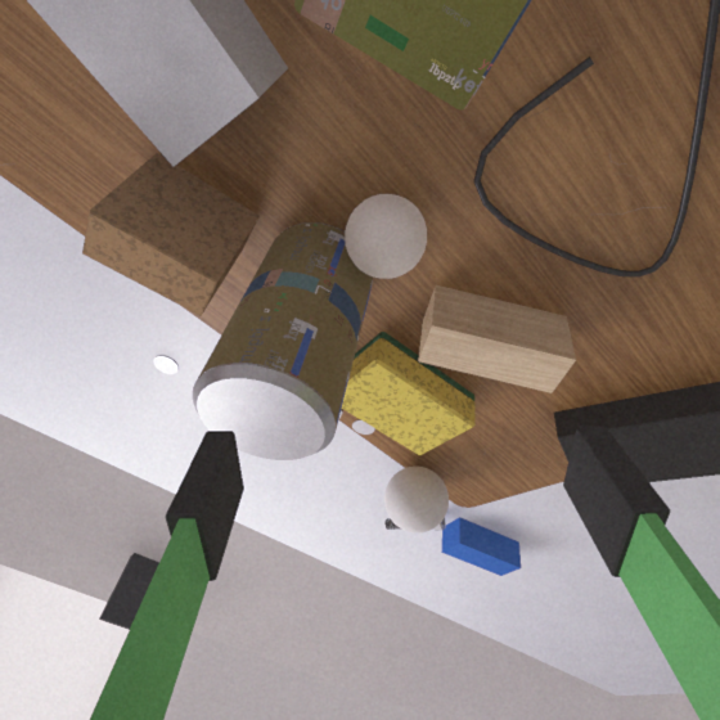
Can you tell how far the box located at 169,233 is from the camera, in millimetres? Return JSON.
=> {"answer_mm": 229}
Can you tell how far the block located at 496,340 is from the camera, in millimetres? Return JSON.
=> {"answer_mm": 262}
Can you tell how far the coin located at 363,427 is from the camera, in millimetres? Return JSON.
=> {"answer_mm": 400}
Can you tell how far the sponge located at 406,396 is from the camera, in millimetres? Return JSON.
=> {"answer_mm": 320}
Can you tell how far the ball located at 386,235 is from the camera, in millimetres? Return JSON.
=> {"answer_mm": 226}
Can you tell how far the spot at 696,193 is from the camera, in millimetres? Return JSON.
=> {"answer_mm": 226}
